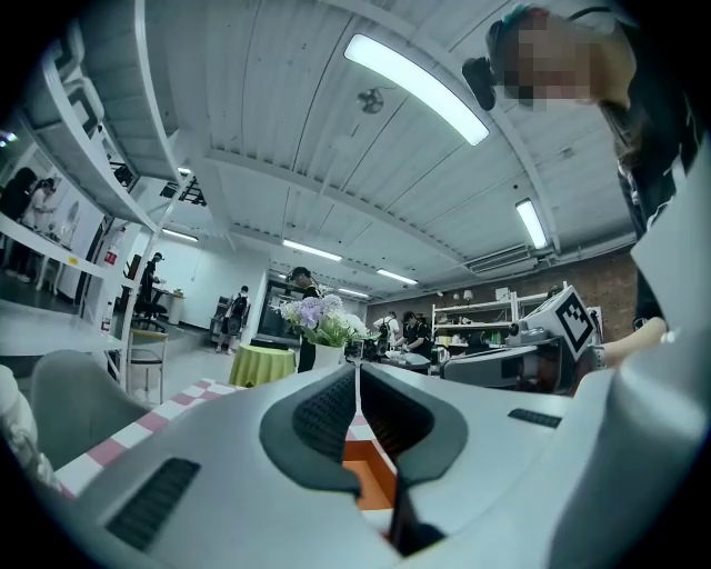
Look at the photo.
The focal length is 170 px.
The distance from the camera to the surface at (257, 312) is 4.1 metres.
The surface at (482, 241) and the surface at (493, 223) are 0.6 metres apart.
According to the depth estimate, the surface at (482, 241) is 2.7 metres from the camera.
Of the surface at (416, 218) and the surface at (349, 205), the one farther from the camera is the surface at (416, 218).
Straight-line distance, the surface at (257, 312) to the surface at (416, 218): 4.4 metres.
